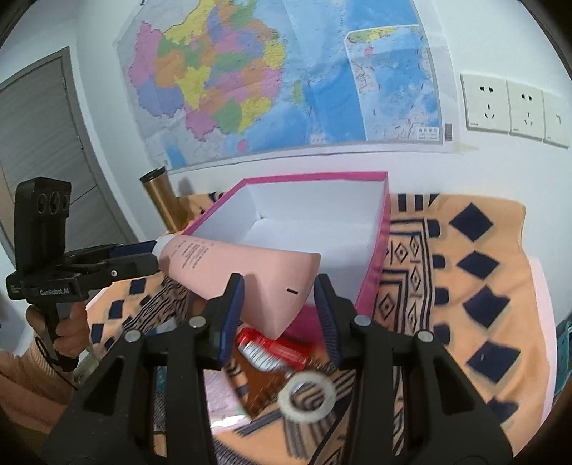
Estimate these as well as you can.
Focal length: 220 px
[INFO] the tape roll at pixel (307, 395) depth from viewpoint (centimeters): 18.1
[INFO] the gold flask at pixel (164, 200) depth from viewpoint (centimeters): 56.4
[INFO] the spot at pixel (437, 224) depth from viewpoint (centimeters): 29.4
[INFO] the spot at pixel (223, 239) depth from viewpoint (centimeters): 42.2
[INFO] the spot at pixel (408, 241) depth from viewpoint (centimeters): 31.7
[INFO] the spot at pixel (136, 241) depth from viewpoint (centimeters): 137.6
